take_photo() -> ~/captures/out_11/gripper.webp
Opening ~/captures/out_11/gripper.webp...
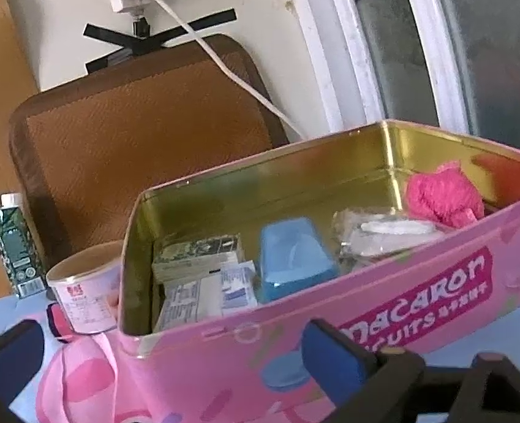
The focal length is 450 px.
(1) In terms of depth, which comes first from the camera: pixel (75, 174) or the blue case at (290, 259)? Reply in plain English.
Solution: That's the blue case at (290, 259).
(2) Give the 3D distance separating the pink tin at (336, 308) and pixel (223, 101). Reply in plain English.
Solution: ~464 millimeters
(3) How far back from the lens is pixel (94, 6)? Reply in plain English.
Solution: Depth: 561 millimeters.
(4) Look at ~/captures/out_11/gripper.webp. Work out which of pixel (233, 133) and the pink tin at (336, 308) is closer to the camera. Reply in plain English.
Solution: The pink tin at (336, 308) is closer.
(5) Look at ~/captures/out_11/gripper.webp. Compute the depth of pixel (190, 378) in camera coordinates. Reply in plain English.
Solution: Depth: 215 millimeters.
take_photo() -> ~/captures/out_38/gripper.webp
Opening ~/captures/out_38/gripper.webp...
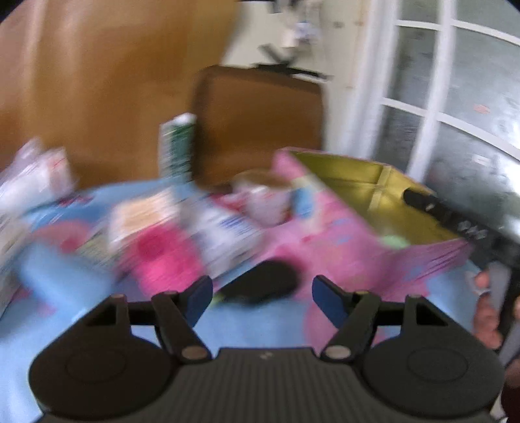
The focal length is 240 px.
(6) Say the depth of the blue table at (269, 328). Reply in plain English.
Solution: Somewhere near 194 millimeters.
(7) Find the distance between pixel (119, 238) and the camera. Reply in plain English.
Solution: Roughly 206 millimeters from the viewpoint.
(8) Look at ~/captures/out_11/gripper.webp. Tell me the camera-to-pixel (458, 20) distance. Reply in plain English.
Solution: About 434 millimeters.
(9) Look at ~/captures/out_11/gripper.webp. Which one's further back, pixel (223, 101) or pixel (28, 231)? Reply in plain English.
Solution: Pixel (223, 101) sits farther back.
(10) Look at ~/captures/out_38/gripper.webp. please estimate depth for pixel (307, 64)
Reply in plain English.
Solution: Depth: 519 millimeters.
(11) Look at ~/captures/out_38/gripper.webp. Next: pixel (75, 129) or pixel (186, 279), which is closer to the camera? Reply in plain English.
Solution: Pixel (186, 279) is in front.
